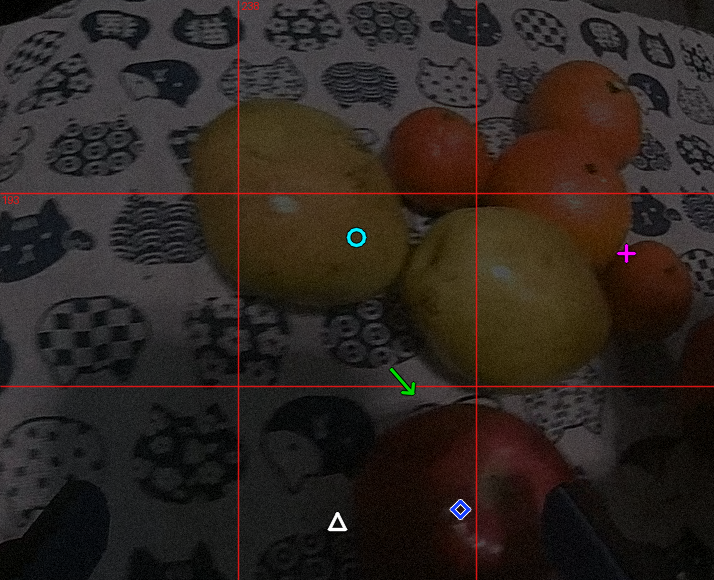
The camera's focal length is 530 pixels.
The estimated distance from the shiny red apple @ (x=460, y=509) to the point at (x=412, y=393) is 0.078 m.
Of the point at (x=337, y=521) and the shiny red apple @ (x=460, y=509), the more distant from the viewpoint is the point at (x=337, y=521).
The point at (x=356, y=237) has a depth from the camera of 0.161 m.
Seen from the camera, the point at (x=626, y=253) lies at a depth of 0.211 m.
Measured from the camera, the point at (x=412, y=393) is 0.196 m away.
